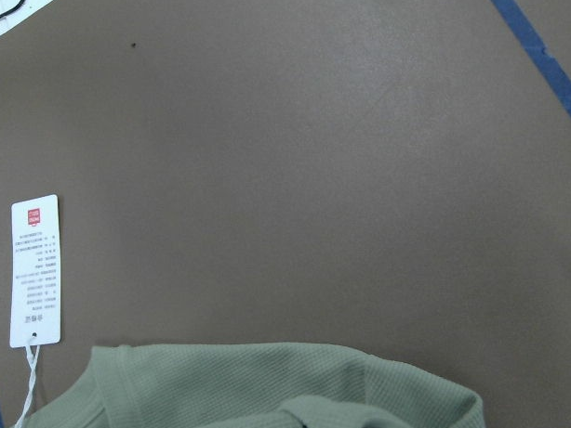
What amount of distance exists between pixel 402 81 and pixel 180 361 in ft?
0.681

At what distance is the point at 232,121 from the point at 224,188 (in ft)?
0.145

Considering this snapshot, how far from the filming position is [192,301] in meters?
0.260

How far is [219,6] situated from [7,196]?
20.3 centimetres

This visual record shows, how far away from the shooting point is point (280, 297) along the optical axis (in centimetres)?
24.6

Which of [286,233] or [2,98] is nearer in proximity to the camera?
[286,233]

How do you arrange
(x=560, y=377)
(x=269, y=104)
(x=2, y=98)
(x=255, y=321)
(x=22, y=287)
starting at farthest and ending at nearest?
(x=2, y=98) → (x=22, y=287) → (x=269, y=104) → (x=255, y=321) → (x=560, y=377)

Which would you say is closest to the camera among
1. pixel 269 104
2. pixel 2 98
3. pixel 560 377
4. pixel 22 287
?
pixel 560 377

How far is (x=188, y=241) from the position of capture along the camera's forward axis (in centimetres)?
26.8

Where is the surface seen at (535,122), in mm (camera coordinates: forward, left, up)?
(224, -132, 49)

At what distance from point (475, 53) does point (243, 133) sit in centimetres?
14.2

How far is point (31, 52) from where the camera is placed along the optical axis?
0.331m

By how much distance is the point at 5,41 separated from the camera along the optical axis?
0.341m

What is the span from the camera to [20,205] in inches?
12.12

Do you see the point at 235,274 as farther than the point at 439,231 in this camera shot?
Yes

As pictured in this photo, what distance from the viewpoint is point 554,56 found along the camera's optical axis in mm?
227

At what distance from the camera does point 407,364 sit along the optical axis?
0.709 ft

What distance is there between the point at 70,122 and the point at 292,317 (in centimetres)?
21.2

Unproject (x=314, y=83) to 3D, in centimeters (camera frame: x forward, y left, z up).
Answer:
(26.3, -1.8, 8.0)

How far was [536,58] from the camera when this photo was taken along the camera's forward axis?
0.753ft

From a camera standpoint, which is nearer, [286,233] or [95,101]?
[286,233]

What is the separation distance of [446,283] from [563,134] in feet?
0.322

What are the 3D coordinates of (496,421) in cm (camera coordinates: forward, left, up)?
(20.7, -10.2, -10.0)
